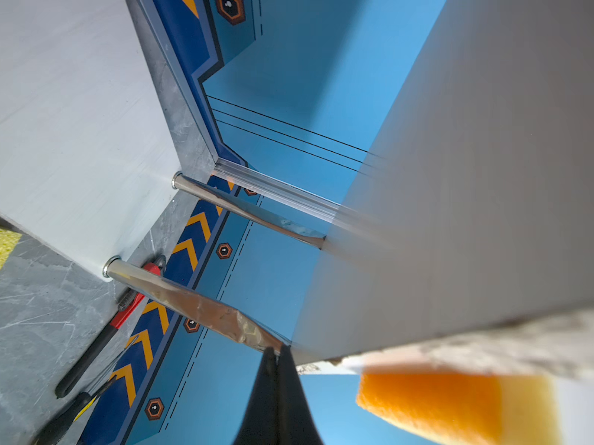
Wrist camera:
what is distance between the spot at pixel (112, 308) and the spot at pixel (209, 319)
(Unit: inches) No need to be exact. Answer: 11
depth check: the spot at pixel (209, 319) vs the spot at pixel (134, 402), which is farther Answer: spot at pixel (134, 402)
How far off is the spot at pixel (166, 227) from whoever took this picture (inches)? No need to be exact. Answer: 21
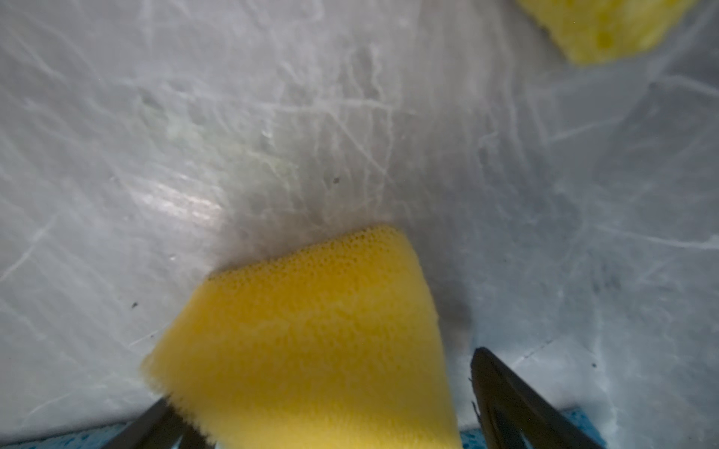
what is distance between the spot at pixel (109, 403) and the spot at pixel (638, 167)
(Unit: inches) No need to be exact. Answer: 8
How far off is the spot at pixel (591, 137) from whoever took this picture (inches)? No need to be exact. Answer: 3
